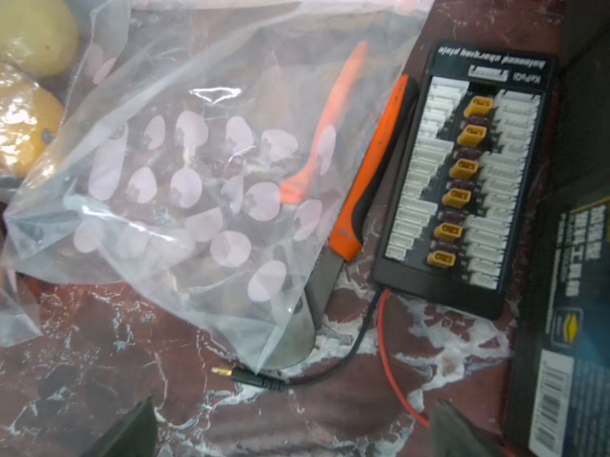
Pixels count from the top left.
<question>Calculate the end-effector-frame translation, excluding approach, that aligns the gripper with the black charging board seen at column 464, row 176. Roughly is fine.</question>
<answer>96 millimetres right, 51 millimetres up.</answer>
<question>Sideways, where's the orange-handled knife seen at column 367, row 176 compared to the fingertips? Roughly is fine.</question>
<answer>43 millimetres right.</answer>
<question>how far forward along the approach axis is the orange-handled knife seen at column 367, row 176 relative to the finger tips
Roughly is fine.</question>
<answer>107 millimetres.</answer>
<question>Along the approach axis only, how far from the fingertips to the black charging board seen at column 464, row 176? Roughly is fine.</question>
<answer>100 millimetres.</answer>
